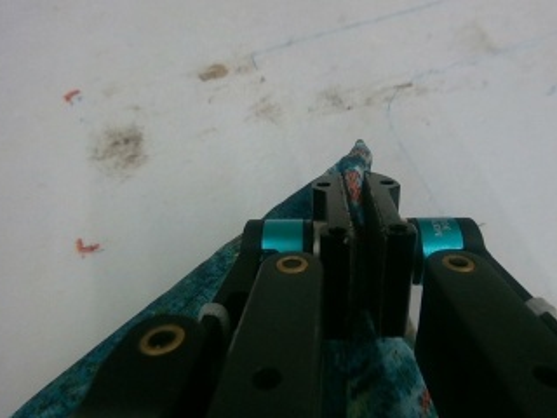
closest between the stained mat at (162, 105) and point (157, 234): point (157, 234)
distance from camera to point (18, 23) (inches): 10.2
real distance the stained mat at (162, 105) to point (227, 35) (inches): 2.5
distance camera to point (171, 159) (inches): 7.6
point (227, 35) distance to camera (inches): 9.2
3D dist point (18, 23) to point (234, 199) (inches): 8.0
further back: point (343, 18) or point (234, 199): point (343, 18)
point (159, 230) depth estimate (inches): 6.9
